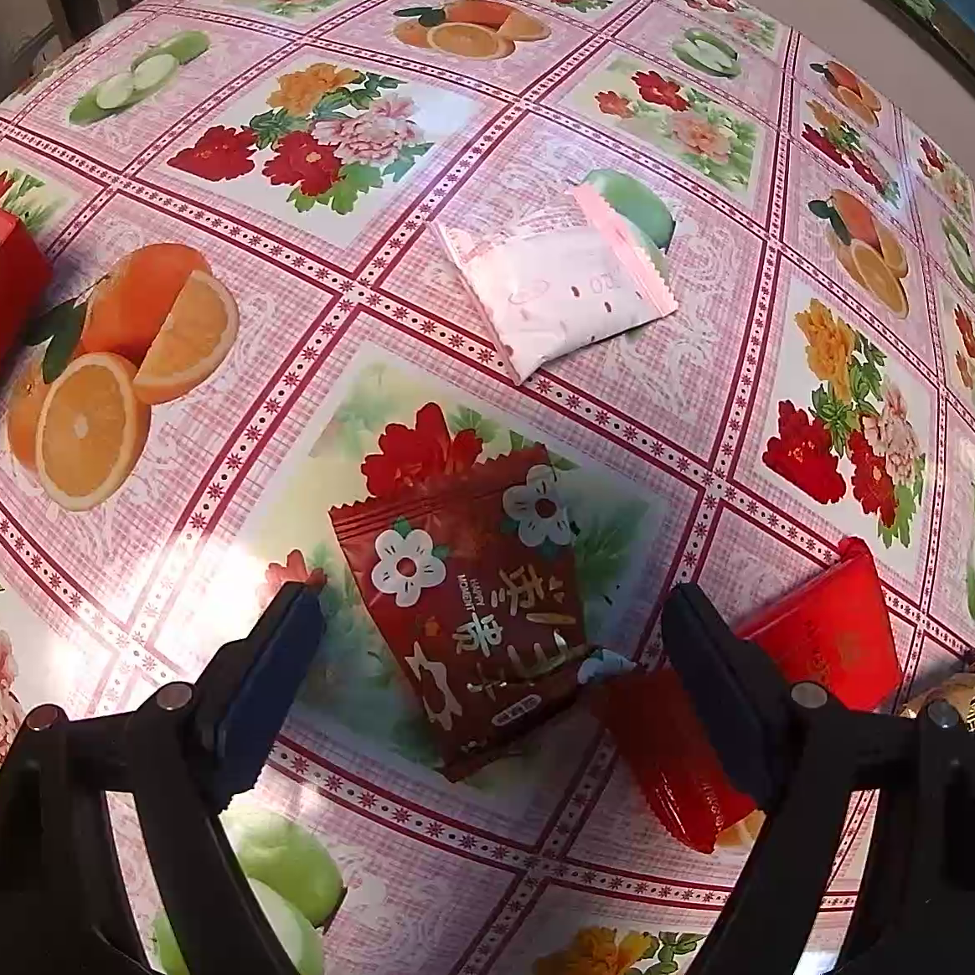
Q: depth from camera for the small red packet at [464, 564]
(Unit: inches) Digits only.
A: 4.6
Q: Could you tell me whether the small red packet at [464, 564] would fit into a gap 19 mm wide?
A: No
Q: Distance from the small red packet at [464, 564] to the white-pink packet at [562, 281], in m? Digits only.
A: 0.082
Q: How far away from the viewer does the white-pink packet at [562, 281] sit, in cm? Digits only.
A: 13.9
